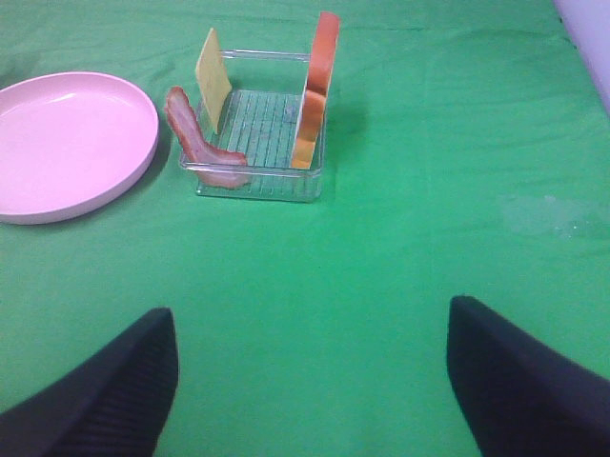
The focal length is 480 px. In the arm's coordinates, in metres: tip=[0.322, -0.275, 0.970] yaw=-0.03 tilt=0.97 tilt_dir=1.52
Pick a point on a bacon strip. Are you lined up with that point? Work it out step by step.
Bacon strip: pixel (200, 151)
Where the gripper would land if lowered straight down: below the picture
Offset right in the picture ≈ -0.086 m
Offset up in the picture ≈ 0.264 m
Picture right, in the arm's axes = (cos(yaw), sin(yaw)) = (cos(-0.03), sin(-0.03)) = (1.000, -0.030)
Picture up, in the arm's axes = (-sin(yaw), cos(yaw)) = (0.030, 1.000)
Move = offset right · picture right + offset up · picture up = -0.086 · (1.000, -0.030) + 0.264 · (0.030, 1.000) = (-0.078, 0.267) m
Goal = tip + move = (0.322, -0.275) + (-0.078, 0.267) = (0.244, -0.008) m
Length of the move = √((-0.078)² + 0.267²) = 0.278 m
Lined up (within 0.02 m)? 0.278 ≥ 0.02, so no
